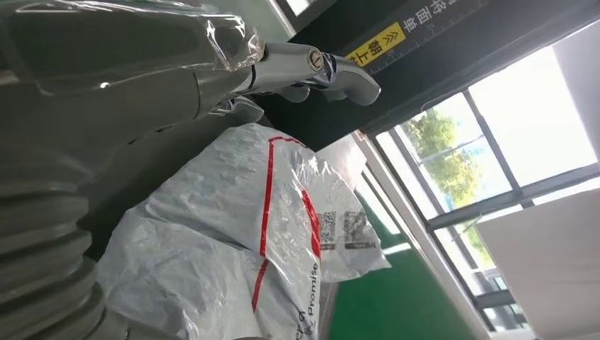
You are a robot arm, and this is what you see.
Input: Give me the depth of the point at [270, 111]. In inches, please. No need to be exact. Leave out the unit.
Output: 16
